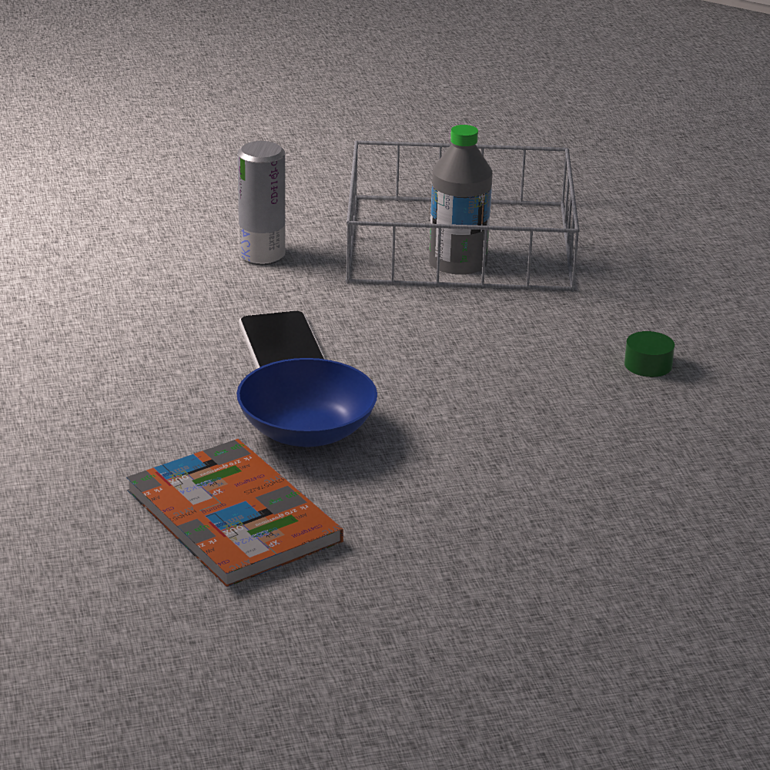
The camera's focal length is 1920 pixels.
(1) Tell me the distance from the viewpoint to the bowl at (x=306, y=400). Measure in centimeters. Round it. Don't use digits.
Solution: One hundred ninety-three centimetres.
(2) Give me the range from the camera to the surface at (x=286, y=513). Measure in centimeters. Round it. Don't use digits.
Solution: One hundred seventy-four centimetres.
(3) Is the can at (x=262, y=202) further back in the scene than the book at (x=234, y=511)?
Solution: Yes.
(4) farther from camera: the cap at (x=649, y=353) or the surface at (x=232, y=145)?
Solution: The surface at (x=232, y=145).
(5) Does the surface at (x=235, y=477) fall at a range of less than 80 centimetres from the camera?
Solution: No.
(6) Depth reading at the surface at (x=626, y=396) in centimeters? Round it. Don't use digits.
Solution: One hundred ninety-seven centimetres.
(7) Can you tell me whether the surface at (x=493, y=161) or the surface at (x=232, y=548) is closer to the camera?
Solution: The surface at (x=232, y=548).
(8) How far is the surface at (x=371, y=148) from where the picture was taken in centimeters? Round it. Don't use digits.
Solution: Two hundred forty-eight centimetres.
